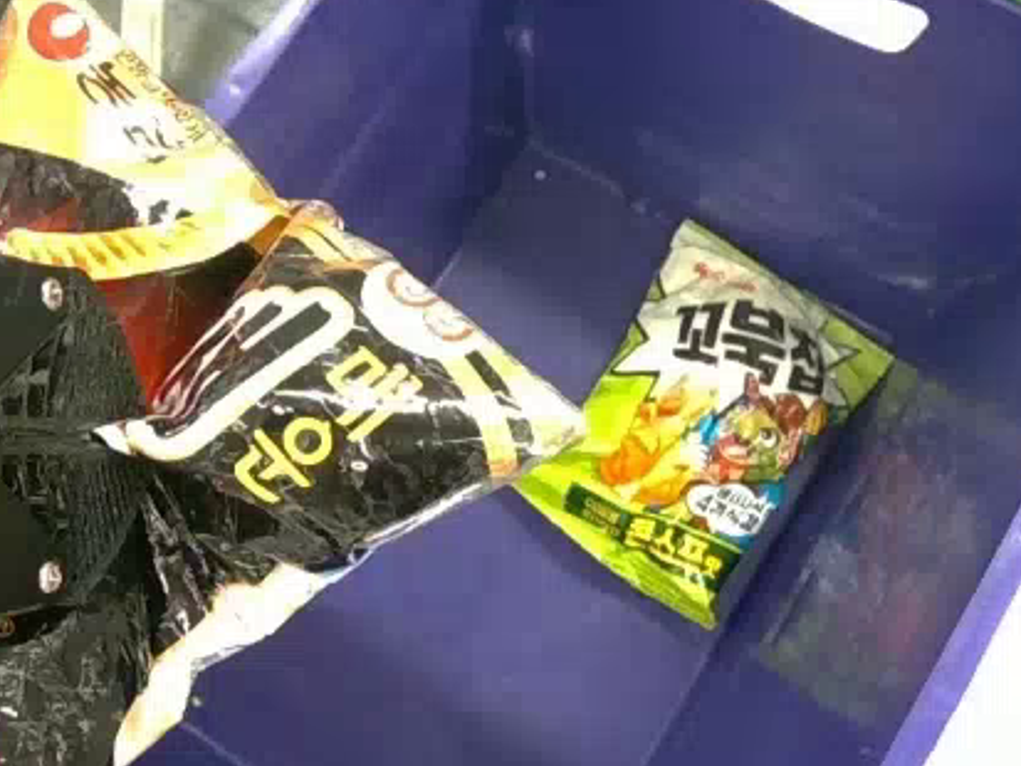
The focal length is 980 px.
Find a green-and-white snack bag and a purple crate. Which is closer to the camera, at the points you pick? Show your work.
Green-and-white snack bag: at (723, 418), depth: about 34.7 cm
Purple crate: at (648, 50), depth: about 31.5 cm
Compare the depths: 31.5 < 34.7
Closer: purple crate
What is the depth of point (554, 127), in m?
0.380
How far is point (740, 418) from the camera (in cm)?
34.7
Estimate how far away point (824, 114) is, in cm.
29.2
